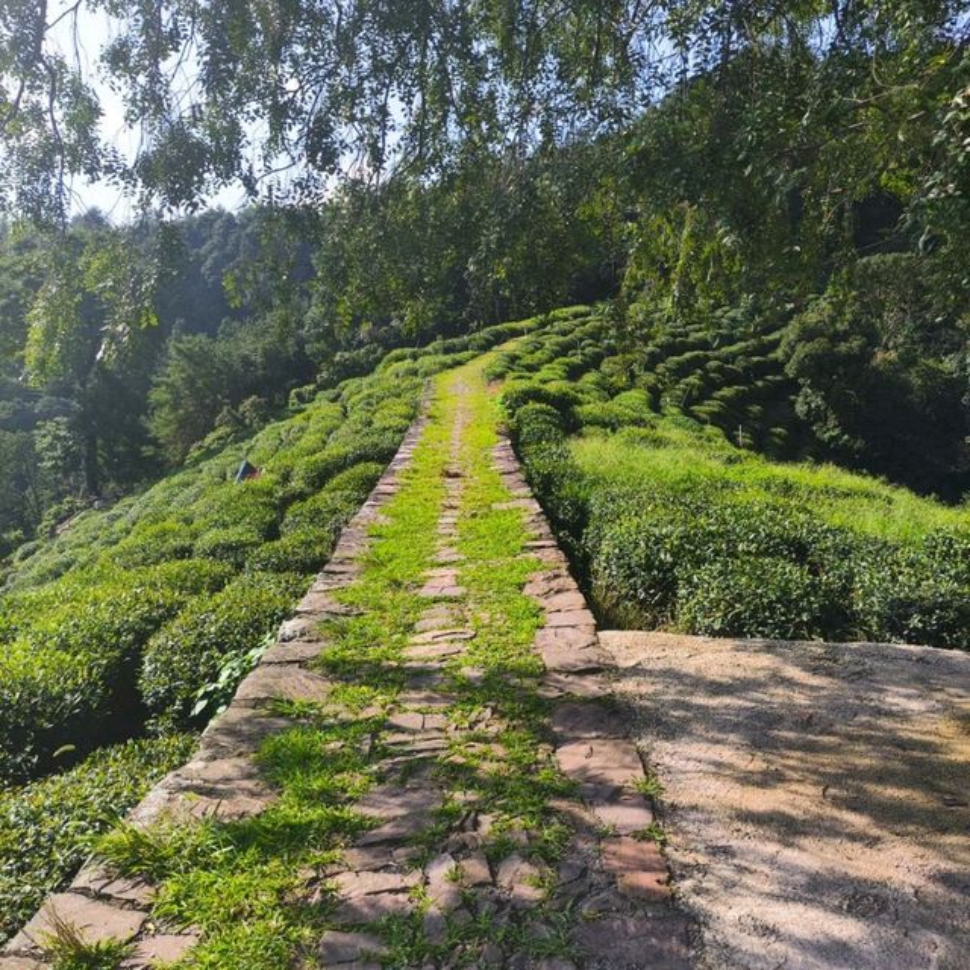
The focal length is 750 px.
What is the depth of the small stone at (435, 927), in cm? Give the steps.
Opposite edges: (433, 906), (433, 944)
Physical span ≈ 11.1 cm
Apparent span = 944 - 906 = 38 px
Distance from the camera = focal length × physical span / apparent span = 750 × 11.1 / 38 = 219.1 cm
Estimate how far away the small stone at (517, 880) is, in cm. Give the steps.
Opposite edges: (517, 852), (517, 905)
Physical span ≈ 16.6 cm
Apparent span = 905 - 852 = 53 px
Distance from the camera = focal length × physical span / apparent span = 750 × 16.6 / 53 = 234.9 cm
